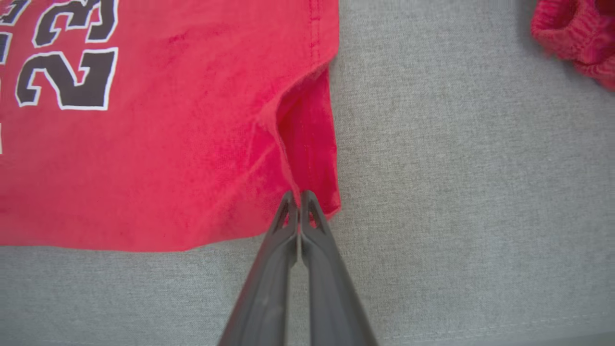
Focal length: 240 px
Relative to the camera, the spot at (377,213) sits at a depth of 0.13 m.
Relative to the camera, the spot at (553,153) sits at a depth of 0.12 m.
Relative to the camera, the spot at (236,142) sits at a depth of 0.13 m.
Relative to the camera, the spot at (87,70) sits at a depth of 0.15 m.
